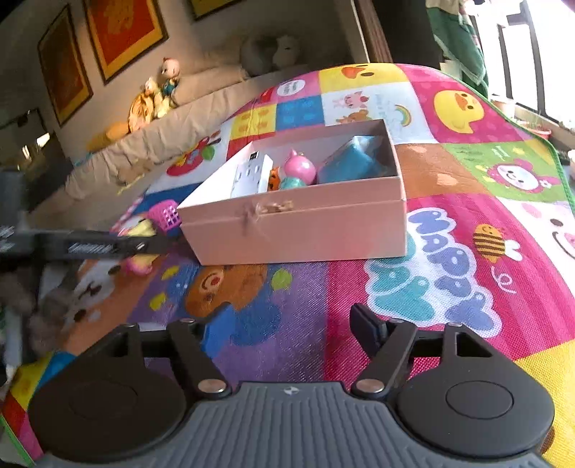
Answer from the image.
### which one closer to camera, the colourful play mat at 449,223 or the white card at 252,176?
the colourful play mat

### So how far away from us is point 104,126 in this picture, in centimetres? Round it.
163 centimetres

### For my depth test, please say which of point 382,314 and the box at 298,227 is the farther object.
the box at 298,227

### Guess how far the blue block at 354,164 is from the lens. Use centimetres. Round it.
25 centimetres

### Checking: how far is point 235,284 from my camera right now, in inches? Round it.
9 inches

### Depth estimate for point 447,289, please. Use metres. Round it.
0.16 metres

